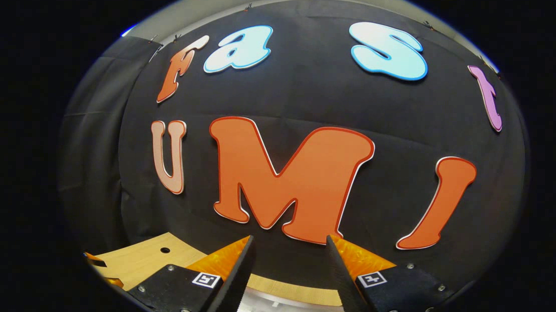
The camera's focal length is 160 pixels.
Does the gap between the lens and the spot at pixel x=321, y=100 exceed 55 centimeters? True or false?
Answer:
false
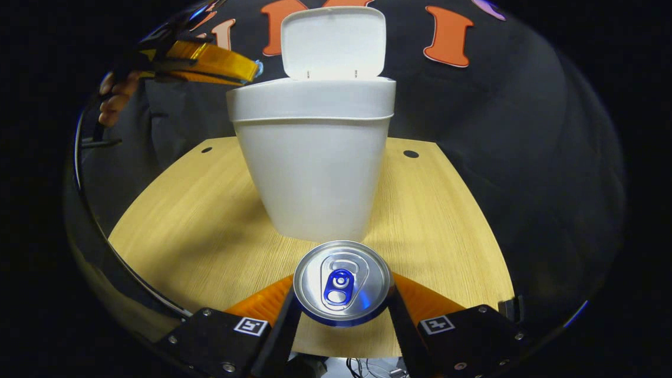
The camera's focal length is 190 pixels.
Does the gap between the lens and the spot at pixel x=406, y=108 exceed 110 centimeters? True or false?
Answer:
false
